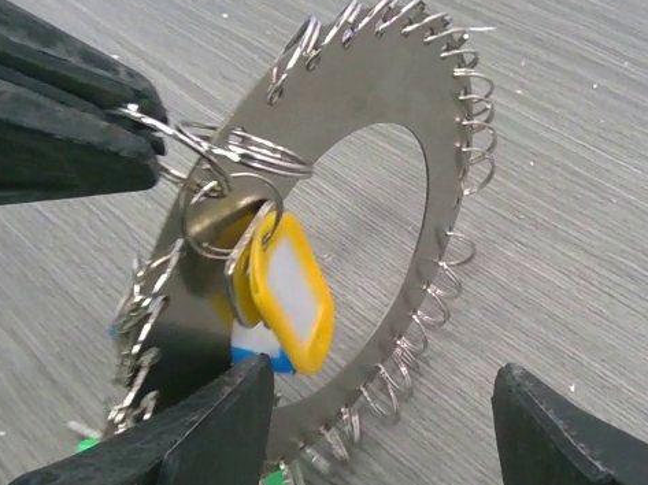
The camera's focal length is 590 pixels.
[request] Is the gripper to the left of the yellow tag located at [288, 282] in the image? Reply YES or NO.
[reply] NO
